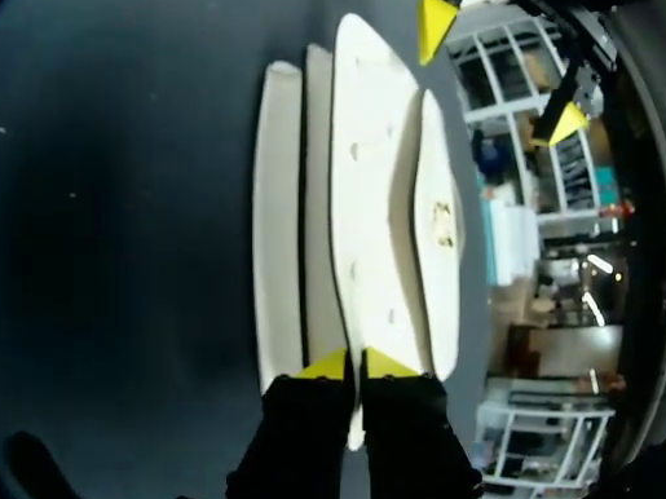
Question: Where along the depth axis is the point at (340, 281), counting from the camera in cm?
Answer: 9.2 cm

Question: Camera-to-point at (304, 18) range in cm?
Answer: 15.5 cm

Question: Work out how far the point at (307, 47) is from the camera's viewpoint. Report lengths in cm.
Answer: 15.6 cm

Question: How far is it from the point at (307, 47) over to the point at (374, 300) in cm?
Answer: 17.5 cm

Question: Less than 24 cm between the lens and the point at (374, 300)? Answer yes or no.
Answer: yes

